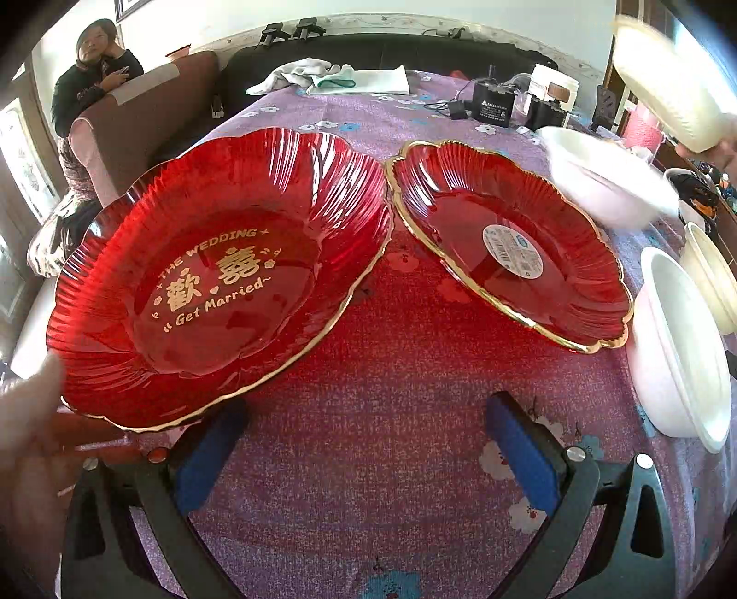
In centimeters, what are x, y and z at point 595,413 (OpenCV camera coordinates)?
(11.8, 5.3, 10.3)

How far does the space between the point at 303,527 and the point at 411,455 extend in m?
0.053

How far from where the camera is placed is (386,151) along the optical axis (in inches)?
8.87

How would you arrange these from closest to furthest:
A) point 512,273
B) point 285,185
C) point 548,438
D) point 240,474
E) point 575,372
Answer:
point 548,438, point 240,474, point 575,372, point 512,273, point 285,185

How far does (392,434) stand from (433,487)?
1.11 inches

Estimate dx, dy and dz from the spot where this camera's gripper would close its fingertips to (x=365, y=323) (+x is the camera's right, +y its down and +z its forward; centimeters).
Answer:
(0.0, -2.9, 0.4)

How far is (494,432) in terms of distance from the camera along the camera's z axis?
0.099m

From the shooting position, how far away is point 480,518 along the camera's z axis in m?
0.084

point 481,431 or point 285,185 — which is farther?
point 285,185

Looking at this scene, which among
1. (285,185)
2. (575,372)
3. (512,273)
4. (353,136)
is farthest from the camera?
(353,136)

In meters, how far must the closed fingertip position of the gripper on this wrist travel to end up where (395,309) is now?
0.038

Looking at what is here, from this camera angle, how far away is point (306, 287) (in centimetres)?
14.5

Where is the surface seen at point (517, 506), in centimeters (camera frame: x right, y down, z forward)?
(6.3, 8.2, 8.5)

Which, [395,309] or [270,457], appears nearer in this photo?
[270,457]

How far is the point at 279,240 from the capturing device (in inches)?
6.52

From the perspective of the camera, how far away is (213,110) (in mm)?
1056

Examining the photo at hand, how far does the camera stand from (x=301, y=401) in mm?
113

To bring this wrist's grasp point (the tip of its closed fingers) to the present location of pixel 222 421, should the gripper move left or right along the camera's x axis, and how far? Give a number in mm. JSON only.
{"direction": "left", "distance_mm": 52}

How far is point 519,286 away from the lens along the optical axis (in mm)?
138

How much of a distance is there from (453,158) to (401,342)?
0.129 metres

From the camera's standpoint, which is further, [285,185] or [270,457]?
[285,185]

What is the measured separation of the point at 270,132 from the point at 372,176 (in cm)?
9.7

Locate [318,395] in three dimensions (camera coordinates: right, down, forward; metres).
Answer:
(-0.021, 0.036, 0.115)

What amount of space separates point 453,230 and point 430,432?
112mm

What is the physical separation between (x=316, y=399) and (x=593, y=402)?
0.455 feet

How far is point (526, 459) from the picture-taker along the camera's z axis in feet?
0.235

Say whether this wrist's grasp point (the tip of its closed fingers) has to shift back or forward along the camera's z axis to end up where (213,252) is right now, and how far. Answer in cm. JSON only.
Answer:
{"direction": "forward", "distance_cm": 3.0}
